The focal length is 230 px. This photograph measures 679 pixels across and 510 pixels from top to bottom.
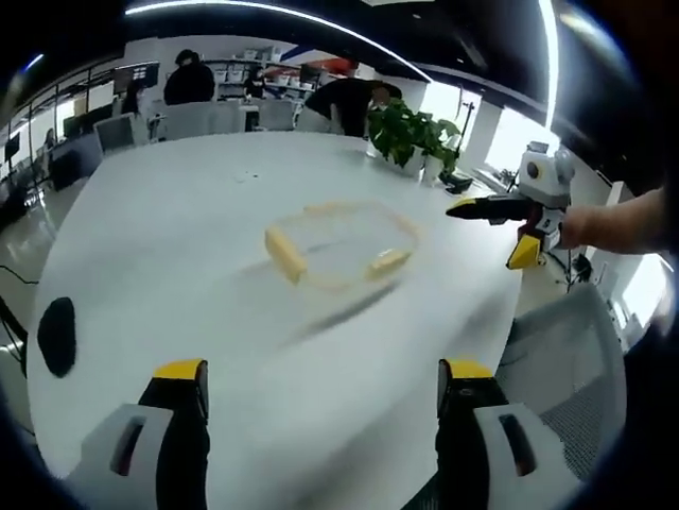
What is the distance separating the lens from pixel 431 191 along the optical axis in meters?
0.715

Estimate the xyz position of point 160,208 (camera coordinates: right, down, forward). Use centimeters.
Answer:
(-32.0, -9.1, 32.1)

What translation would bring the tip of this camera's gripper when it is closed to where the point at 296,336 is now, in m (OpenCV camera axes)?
(-0.034, 0.027, 0.088)

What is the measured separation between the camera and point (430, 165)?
29.13 inches

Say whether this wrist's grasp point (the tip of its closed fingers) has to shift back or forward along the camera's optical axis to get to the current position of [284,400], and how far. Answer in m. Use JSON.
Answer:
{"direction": "forward", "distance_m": 0.036}

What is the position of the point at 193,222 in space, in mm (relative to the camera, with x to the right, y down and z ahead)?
(-225, -57, 311)

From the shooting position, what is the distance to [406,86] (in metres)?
4.590

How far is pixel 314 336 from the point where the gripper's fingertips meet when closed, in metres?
0.098

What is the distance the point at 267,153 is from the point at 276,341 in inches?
25.18

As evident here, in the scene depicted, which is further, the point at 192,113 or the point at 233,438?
the point at 192,113

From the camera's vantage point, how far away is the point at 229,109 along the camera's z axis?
3.424 ft

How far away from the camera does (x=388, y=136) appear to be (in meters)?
0.744

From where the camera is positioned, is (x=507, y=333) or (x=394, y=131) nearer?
(x=507, y=333)

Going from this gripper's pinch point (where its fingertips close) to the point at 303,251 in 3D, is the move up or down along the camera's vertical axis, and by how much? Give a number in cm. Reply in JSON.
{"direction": "up", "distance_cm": 6.0}

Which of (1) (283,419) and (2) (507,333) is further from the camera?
(2) (507,333)

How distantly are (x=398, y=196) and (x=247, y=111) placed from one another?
8.041ft

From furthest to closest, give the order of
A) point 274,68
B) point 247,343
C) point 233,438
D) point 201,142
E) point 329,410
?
1. point 274,68
2. point 201,142
3. point 247,343
4. point 329,410
5. point 233,438

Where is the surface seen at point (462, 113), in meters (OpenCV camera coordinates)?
(1.548, -1.736, 1.963)

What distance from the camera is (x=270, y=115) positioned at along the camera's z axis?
2147 millimetres

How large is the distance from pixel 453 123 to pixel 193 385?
970mm

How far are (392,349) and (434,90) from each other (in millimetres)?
6446

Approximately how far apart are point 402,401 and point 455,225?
0.496 meters

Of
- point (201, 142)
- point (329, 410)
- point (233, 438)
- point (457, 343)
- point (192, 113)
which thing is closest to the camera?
point (233, 438)

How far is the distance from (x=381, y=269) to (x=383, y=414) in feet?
0.456

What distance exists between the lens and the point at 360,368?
0.653ft

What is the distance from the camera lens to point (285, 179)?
0.509 metres

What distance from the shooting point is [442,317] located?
0.273 meters
